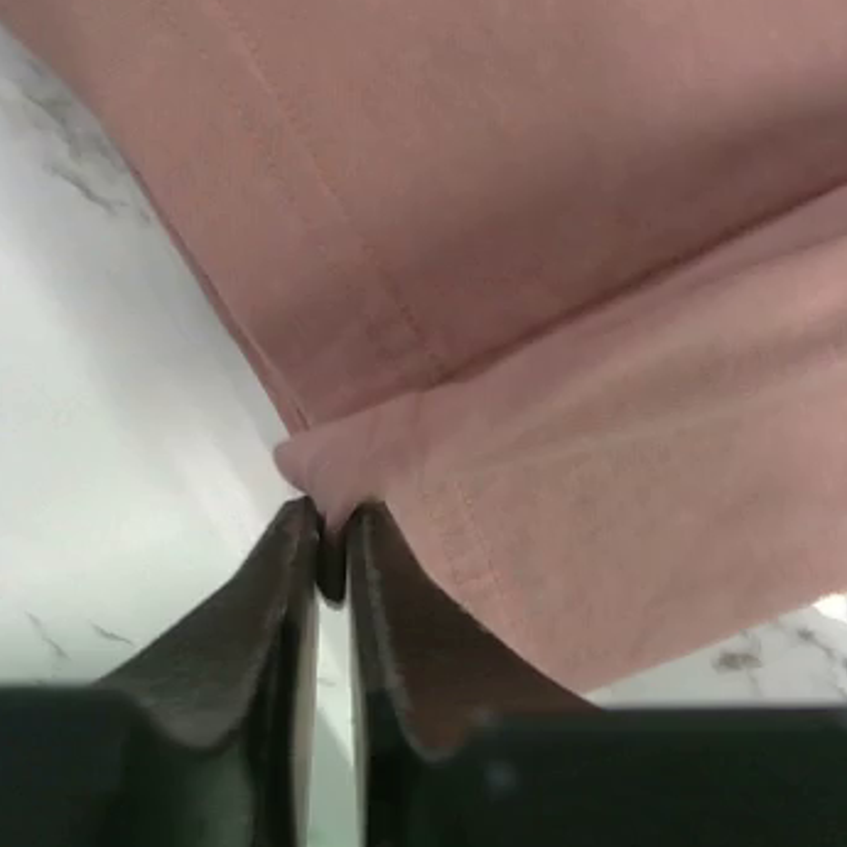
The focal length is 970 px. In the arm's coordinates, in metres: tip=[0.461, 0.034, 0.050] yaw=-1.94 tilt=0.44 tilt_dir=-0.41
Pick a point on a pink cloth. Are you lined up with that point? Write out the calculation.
Pink cloth: pixel (629, 165)
Spot straight below the gripper: (328, 459)
Gap right in the image: about 0.050 m
Gap up in the image: about 0.047 m
Image right, in the arm's axes = (cos(yaw), sin(yaw)) = (cos(-1.94), sin(-1.94)) = (-0.361, -0.933)
Image up, in the arm's axes = (-sin(yaw), cos(yaw)) = (0.933, -0.361)
Move = gap right * image right + gap up * image up = 0.050 * (-0.361, -0.933) + 0.047 * (0.933, -0.361) = (0.026, -0.064) m
Target = tip + move = (0.461, 0.034) + (0.026, -0.064) = (0.487, -0.030) m
Length of the move = sqrt(0.026^2 + (-0.064)^2) = 0.069 m
Lined up (within 0.02 m)? 0.069 >= 0.02, so no
